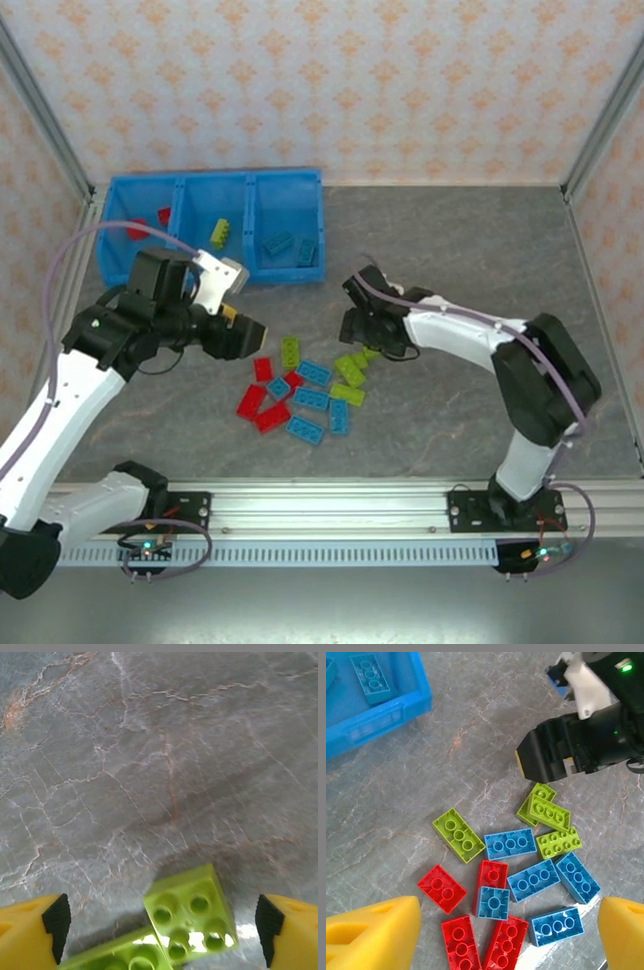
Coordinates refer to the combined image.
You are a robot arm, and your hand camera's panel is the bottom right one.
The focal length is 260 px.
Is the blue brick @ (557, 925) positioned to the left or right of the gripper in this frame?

right

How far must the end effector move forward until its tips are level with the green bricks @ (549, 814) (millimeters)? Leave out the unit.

258

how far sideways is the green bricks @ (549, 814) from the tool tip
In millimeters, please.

55 to the right

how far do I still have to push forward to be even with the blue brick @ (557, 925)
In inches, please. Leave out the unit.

6.1

